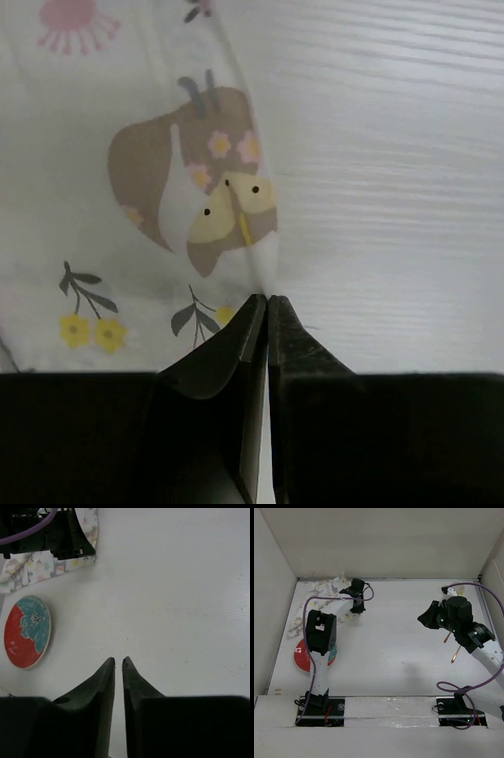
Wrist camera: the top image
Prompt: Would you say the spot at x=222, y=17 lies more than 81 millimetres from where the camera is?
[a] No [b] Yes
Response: b

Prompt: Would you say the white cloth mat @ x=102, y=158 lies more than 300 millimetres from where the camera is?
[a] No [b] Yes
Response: a

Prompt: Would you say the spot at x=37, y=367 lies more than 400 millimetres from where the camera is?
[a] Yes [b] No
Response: b

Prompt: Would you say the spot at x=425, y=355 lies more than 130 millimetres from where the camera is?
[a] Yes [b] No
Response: a

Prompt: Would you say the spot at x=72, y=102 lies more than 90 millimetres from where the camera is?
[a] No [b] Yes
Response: b

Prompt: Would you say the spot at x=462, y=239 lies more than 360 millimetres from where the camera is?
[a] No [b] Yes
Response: a

